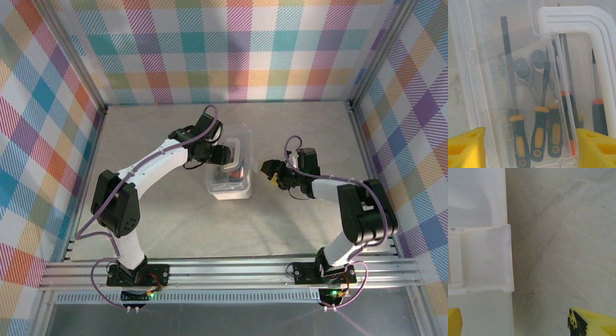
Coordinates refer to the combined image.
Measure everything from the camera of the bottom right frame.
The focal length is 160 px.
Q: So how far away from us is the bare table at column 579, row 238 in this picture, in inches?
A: About 4.9 inches.
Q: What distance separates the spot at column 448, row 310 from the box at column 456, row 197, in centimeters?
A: About 8.2 centimeters.
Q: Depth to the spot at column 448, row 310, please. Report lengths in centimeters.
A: About 7.8 centimeters.
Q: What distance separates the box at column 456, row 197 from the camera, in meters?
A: About 0.115 meters.
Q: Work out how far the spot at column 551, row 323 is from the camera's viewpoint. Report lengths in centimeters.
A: About 15.5 centimeters.
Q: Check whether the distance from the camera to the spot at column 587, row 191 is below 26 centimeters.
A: Yes.
